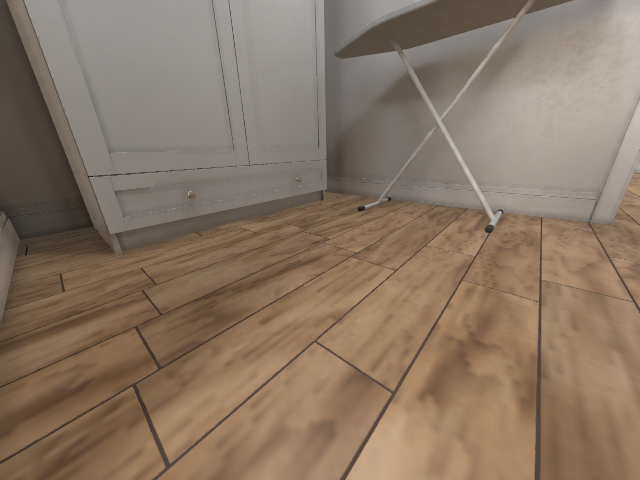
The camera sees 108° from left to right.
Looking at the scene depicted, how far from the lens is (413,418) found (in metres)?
0.32

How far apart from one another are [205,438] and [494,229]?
1.19 m

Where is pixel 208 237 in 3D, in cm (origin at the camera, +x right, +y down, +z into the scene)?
(-48.3, -1.1, 101.4)

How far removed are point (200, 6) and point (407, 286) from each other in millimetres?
1246

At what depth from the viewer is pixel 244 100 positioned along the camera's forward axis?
42.63 inches

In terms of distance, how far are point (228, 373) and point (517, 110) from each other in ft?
5.13

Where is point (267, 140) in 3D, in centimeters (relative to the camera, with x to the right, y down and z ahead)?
(-27.5, -52.1, 122.7)

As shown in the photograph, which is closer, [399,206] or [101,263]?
[101,263]

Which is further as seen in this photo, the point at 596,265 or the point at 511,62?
the point at 511,62

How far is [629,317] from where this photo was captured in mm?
485

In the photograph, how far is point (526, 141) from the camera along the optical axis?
3.712ft

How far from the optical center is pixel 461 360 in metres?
0.40

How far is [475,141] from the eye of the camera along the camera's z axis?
126.1 centimetres

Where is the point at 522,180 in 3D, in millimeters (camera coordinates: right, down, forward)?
(1021, -300, 1181)

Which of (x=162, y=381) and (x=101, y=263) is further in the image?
(x=101, y=263)

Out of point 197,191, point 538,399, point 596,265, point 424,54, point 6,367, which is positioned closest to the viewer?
point 538,399

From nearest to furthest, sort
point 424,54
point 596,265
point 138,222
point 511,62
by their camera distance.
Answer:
point 596,265
point 138,222
point 511,62
point 424,54

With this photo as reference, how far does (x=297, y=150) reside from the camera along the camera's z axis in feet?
4.54

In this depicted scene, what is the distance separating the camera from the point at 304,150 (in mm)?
1424

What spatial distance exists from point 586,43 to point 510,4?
35.3 centimetres

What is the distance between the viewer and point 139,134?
0.83 m

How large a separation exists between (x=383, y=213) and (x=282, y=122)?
2.443 ft

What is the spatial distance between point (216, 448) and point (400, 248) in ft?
2.41
